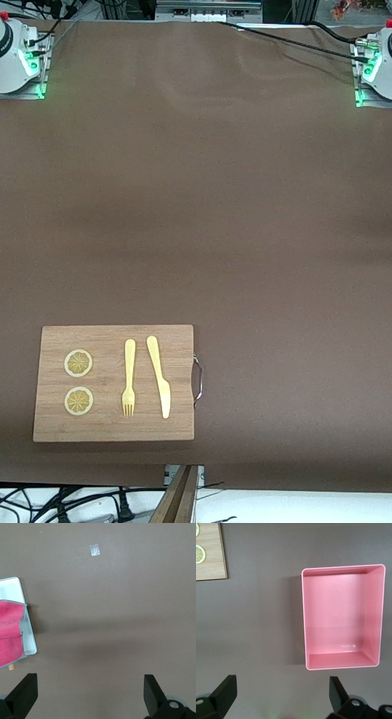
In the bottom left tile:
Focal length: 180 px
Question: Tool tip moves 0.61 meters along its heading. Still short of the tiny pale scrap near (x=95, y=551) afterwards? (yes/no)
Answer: no

